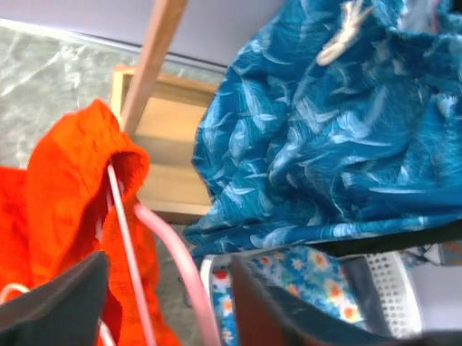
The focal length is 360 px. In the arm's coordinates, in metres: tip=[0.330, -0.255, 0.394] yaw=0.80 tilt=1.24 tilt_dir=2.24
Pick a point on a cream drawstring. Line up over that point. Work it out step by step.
Cream drawstring: at (354, 15)
Where the gripper would land: (115, 295)
Offset right in the picture ≈ 0.219 m
Offset up in the picture ≈ 0.297 m
Picture right, in the arm's axes = (cos(yaw), sin(yaw)) = (cos(0.80), sin(0.80)) = (0.697, 0.717)
Picture up, in the arm's axes = (-sin(yaw), cos(yaw)) = (-0.717, 0.697)
Move = offset right * picture right + offset up * picture up = 0.219 * (0.697, 0.717) + 0.297 * (-0.717, 0.697) = (-0.060, 0.364) m
Target = tip + move = (0.330, -0.255) + (-0.060, 0.364) = (0.270, 0.109) m
Length of the move = sqrt((-0.060)^2 + 0.364^2) = 0.369 m
Lined up already (within 0.02 m)? 0.369 >= 0.02, so no
